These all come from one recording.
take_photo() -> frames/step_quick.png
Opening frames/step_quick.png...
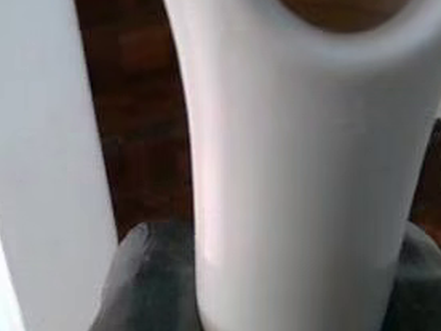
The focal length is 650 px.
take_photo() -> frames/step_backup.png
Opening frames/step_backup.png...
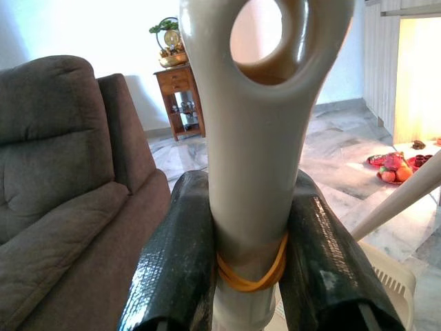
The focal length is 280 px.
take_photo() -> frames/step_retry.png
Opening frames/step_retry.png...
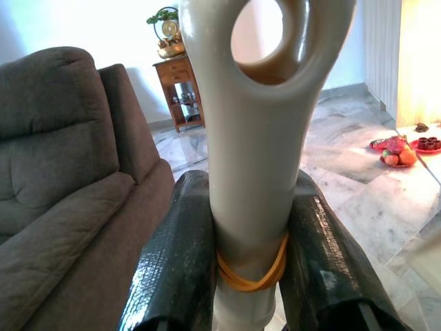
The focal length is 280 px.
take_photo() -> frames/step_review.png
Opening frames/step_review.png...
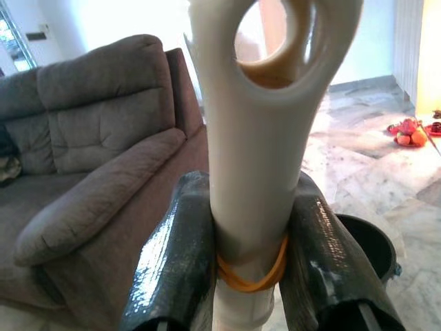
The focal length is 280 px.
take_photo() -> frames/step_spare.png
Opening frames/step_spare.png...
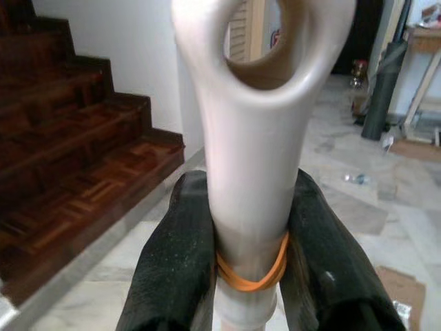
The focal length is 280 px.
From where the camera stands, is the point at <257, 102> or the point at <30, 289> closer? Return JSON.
{"value": "point at <257, 102>"}

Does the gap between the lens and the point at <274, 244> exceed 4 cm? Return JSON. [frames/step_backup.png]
{"value": true}

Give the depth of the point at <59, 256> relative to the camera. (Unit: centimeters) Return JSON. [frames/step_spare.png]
{"value_cm": 85.7}

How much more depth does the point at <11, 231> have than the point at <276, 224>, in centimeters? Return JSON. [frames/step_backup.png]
{"value_cm": 80.3}

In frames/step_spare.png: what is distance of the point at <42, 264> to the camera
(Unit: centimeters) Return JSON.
{"value_cm": 81.6}

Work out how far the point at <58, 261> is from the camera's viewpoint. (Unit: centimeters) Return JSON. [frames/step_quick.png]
{"value_cm": 82.5}

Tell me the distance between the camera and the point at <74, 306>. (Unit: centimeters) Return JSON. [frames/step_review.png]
{"value_cm": 89.1}

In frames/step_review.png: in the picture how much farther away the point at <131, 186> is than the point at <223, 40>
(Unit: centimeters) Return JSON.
{"value_cm": 80.1}

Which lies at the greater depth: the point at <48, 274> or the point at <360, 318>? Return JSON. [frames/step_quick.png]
{"value": "point at <48, 274>"}

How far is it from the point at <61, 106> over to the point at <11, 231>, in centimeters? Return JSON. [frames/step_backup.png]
{"value_cm": 42.6}

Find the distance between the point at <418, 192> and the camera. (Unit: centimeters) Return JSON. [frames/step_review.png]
{"value_cm": 127.7}

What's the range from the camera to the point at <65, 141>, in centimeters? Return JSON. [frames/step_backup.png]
{"value_cm": 81.1}

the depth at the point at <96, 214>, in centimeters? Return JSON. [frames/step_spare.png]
{"value_cm": 96.6}

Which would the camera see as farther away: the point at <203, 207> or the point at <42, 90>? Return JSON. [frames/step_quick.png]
{"value": "point at <42, 90>"}

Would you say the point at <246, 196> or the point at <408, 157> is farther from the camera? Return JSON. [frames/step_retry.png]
{"value": "point at <408, 157>"}

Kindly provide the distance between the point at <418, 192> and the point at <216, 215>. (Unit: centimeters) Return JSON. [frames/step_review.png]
{"value_cm": 150.8}

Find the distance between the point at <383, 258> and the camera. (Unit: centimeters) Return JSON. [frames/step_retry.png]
{"value_cm": 99.5}

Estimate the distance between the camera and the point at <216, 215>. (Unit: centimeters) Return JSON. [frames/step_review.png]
{"value_cm": 6.7}

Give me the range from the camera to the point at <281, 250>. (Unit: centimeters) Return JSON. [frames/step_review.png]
{"value_cm": 7.0}

